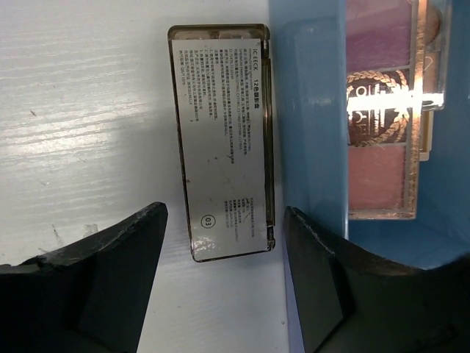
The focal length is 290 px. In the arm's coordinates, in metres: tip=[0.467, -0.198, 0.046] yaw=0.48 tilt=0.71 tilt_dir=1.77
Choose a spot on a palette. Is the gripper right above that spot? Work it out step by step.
Palette: at (385, 44)
Going straight down, the gripper lands at: (218, 203)
Offset right in the image ≈ 0.063 m
Offset up in the image ≈ 0.079 m
Image right, in the arm's axes = (cos(yaw), sin(yaw)) = (cos(0.48), sin(0.48)) = (0.887, 0.462)
Image up, in the arm's axes = (-sin(yaw), cos(yaw)) = (-0.462, 0.887)
Move = offset right · image right + offset up · image up = 0.063 · (0.887, 0.462) + 0.079 · (-0.462, 0.887) = (0.019, 0.099) m
New position = tip + move = (0.467, -0.198) + (0.019, 0.099) = (0.486, -0.099) m
Distance to move = √(0.019² + 0.099²) = 0.101 m
Lined up (within 0.02 m)? 0.101 ≥ 0.02, so no
